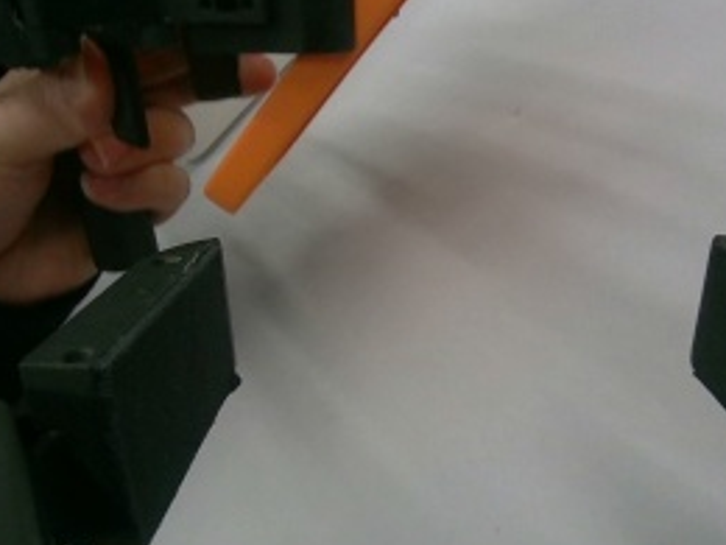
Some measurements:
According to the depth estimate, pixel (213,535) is 21.9 cm from the camera.
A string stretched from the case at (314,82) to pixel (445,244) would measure 9.3 cm.
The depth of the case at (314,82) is 16.3 cm.
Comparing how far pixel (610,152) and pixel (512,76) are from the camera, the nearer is pixel (610,152).
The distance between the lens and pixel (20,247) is 23.9 cm.
